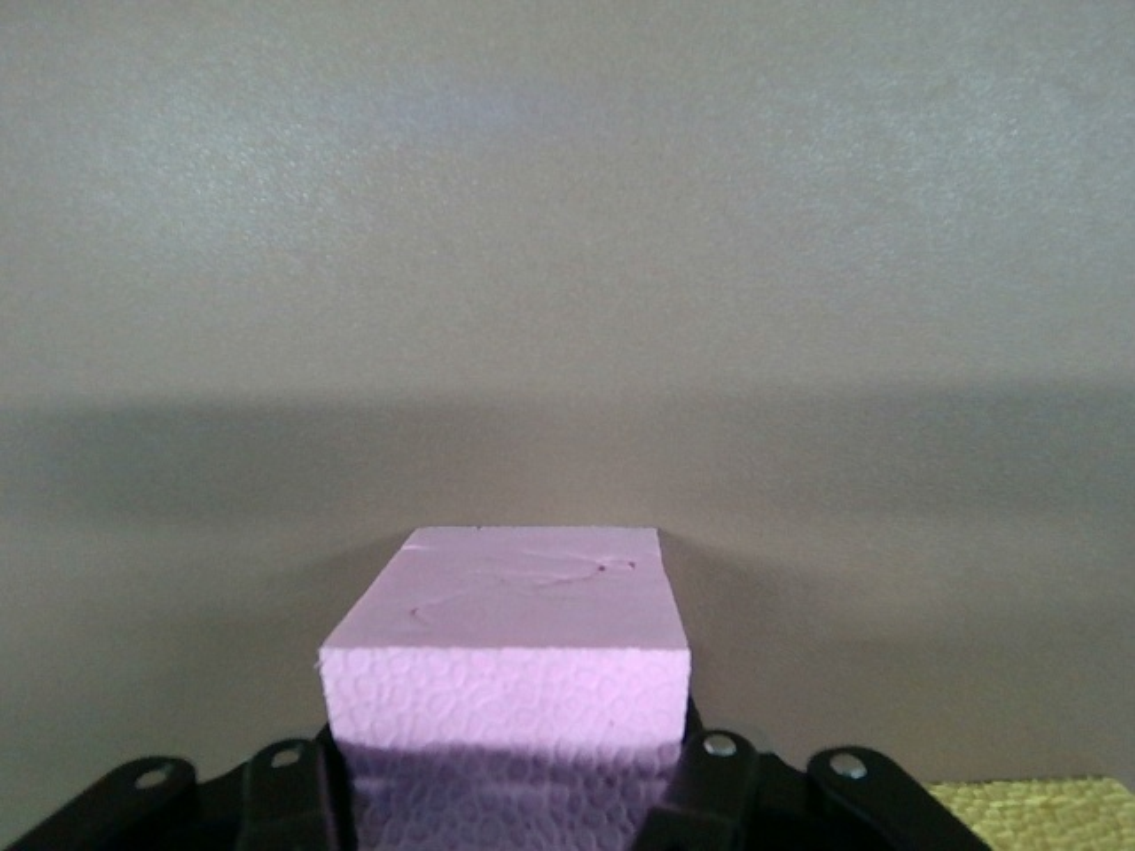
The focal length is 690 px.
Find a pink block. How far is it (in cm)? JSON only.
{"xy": [509, 663], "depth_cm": 11.2}
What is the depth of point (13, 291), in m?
0.163
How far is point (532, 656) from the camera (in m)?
0.111
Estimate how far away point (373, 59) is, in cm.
15.0
